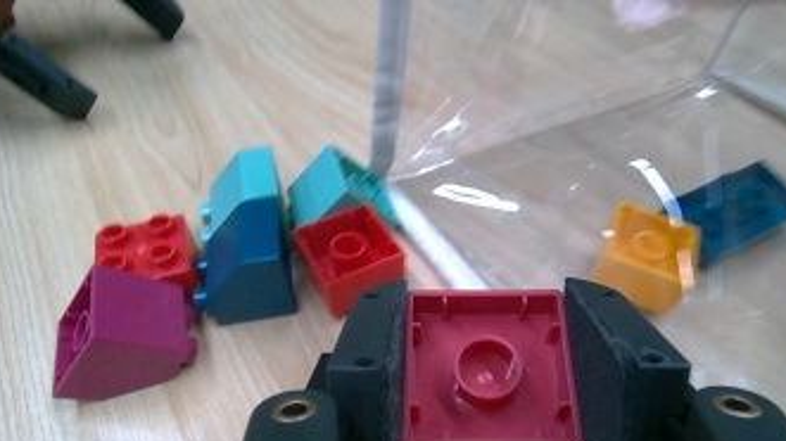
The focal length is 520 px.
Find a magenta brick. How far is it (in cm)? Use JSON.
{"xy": [127, 344], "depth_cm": 15.5}
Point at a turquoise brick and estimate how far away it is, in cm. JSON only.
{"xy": [333, 186], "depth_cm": 20.1}
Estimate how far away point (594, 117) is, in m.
0.293
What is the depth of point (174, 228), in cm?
19.5
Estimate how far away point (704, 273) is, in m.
0.219
